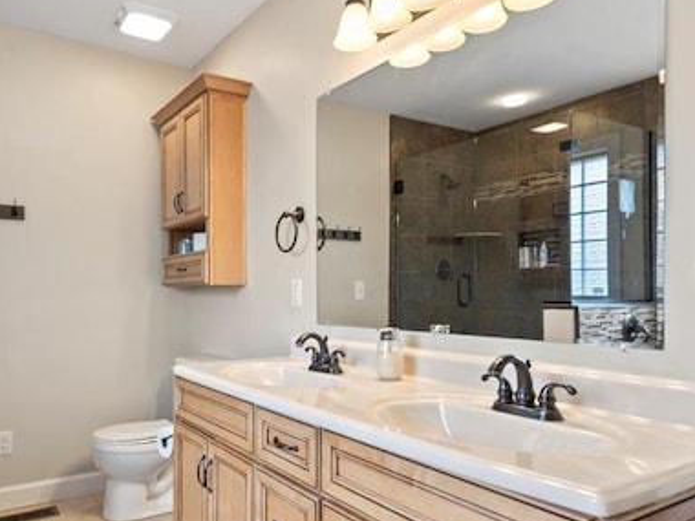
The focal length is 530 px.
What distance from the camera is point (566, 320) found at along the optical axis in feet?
4.64

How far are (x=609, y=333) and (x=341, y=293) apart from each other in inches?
38.2

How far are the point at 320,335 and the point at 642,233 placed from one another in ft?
3.73

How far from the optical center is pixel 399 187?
75.1 inches

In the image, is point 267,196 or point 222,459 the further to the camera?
point 267,196

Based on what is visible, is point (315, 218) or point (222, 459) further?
point (315, 218)

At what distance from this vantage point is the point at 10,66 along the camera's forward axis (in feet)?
8.37

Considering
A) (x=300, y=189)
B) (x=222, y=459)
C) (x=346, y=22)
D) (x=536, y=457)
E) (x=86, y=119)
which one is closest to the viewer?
(x=536, y=457)

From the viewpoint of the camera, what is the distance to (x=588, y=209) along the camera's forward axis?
1.41 meters

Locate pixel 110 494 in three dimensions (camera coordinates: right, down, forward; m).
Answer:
(-1.14, 1.13, 2.30)

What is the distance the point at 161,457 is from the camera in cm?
231

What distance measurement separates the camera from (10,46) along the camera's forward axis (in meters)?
2.56

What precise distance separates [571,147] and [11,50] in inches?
104

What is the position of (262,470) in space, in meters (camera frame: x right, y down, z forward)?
(-0.23, 0.57, 1.37)

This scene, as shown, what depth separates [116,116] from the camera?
287 centimetres

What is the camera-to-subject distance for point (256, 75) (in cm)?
259

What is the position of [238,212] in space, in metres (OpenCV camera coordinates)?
(-0.55, -0.23, 2.58)

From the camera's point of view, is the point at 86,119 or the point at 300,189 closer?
the point at 300,189

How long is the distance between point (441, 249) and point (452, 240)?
48 millimetres

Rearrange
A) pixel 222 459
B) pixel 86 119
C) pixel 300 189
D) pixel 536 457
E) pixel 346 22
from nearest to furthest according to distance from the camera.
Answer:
pixel 536 457, pixel 222 459, pixel 346 22, pixel 300 189, pixel 86 119

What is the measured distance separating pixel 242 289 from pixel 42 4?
1.66 metres

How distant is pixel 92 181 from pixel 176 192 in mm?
482

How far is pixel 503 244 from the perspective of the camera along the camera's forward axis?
1571mm
